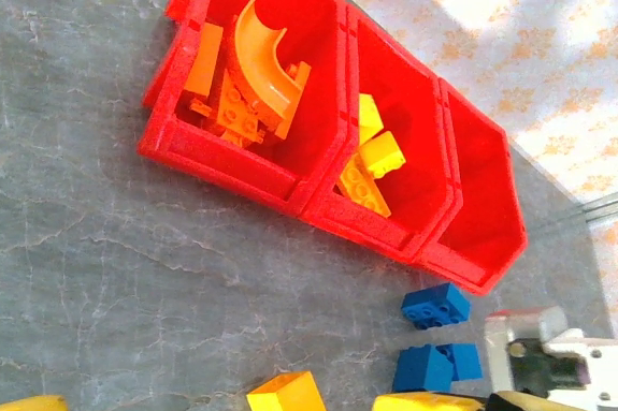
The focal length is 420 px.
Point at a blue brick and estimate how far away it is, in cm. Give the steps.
Location: (422, 370)
Edge pixels: (397, 368), (453, 368)
Apparent size = 453 − 397 = 56 px
Physical size ≈ 4.6 cm
Distance = focal length × physical size / apparent size = 420 × 4.6 / 56 = 34.5 cm
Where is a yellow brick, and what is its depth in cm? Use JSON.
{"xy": [287, 407], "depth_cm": 25.0}
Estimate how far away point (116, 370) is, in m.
0.230
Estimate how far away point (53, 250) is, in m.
0.229
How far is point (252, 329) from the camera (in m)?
0.289
